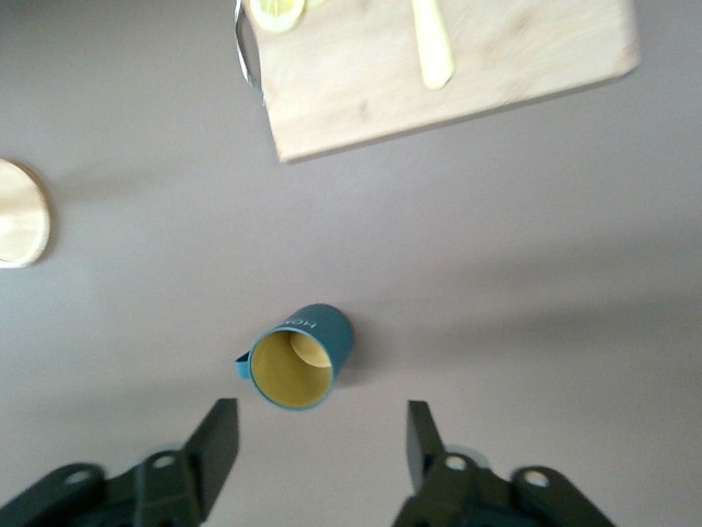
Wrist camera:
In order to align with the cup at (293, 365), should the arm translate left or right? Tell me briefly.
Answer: Left for the cup at (293, 365).
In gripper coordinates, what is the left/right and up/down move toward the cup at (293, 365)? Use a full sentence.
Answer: It's 5.1 centimeters to the left and 8.0 centimeters down in the gripper's frame.
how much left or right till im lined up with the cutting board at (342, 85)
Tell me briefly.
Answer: That's 0.3 centimeters to the right.
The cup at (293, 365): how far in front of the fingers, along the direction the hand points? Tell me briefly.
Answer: Something like 28.2 centimeters.
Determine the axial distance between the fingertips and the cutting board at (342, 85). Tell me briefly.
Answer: The cutting board at (342, 85): 27.5 centimeters.
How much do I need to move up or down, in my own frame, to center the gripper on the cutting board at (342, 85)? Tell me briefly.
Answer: Jog 20.5 centimeters up.
